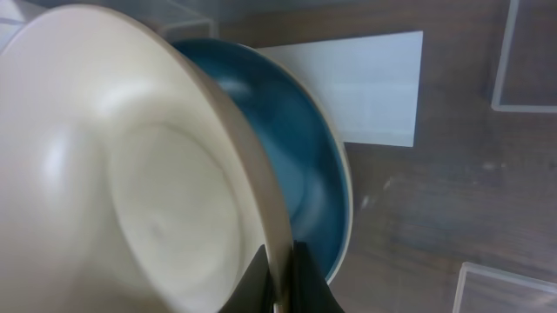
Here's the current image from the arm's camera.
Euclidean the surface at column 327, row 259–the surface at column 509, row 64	0.16 m.
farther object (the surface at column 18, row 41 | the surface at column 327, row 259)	The surface at column 327, row 259.
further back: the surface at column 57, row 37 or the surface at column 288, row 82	The surface at column 288, row 82.
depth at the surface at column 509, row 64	0.16 m.
